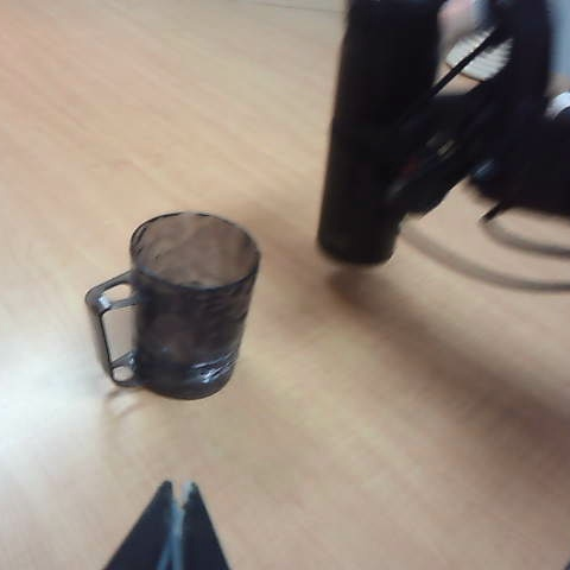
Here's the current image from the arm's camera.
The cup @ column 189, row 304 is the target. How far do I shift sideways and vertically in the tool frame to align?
left: 14 millimeters, down: 71 millimeters
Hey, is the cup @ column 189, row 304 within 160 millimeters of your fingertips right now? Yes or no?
no
